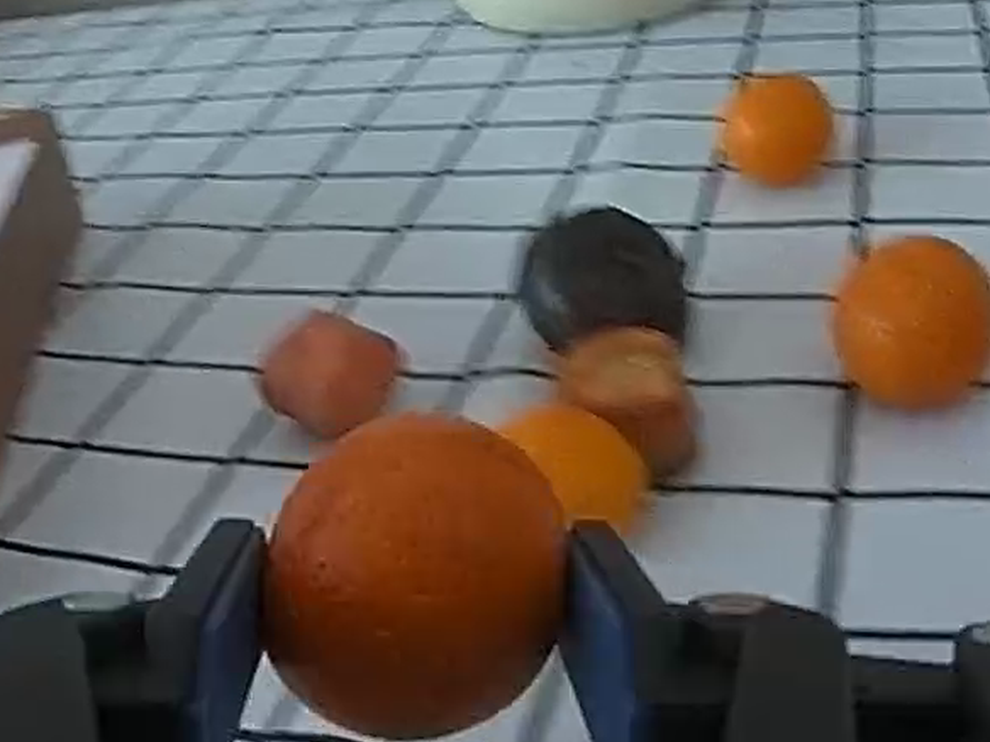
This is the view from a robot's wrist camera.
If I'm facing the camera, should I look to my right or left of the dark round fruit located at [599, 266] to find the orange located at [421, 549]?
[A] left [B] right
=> [B]
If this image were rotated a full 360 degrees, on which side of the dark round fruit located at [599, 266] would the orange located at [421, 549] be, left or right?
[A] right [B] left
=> [B]
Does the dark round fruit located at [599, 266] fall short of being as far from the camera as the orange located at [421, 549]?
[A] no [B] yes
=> [A]
